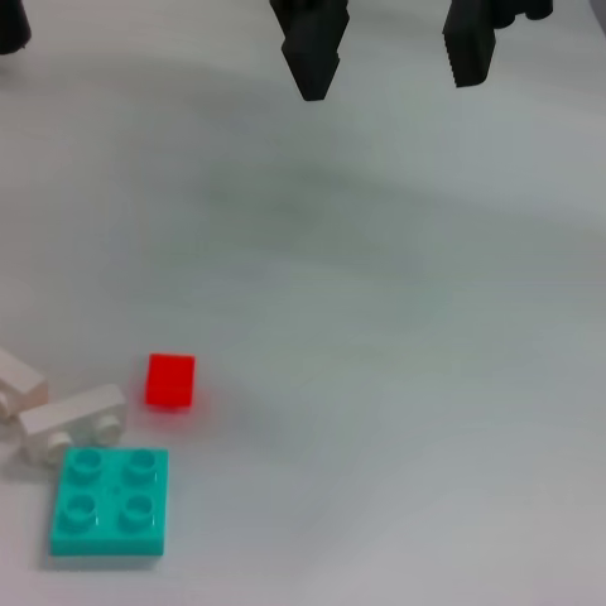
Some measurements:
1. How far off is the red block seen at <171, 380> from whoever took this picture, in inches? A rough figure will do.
Its depth is about 10 in.
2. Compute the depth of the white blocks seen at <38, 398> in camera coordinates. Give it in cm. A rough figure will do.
Depth: 25 cm.
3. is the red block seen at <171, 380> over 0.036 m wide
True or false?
False.
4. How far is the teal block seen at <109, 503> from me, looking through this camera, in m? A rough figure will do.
Roughly 0.22 m.
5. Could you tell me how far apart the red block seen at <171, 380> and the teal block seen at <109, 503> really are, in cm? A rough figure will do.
Just about 5 cm.
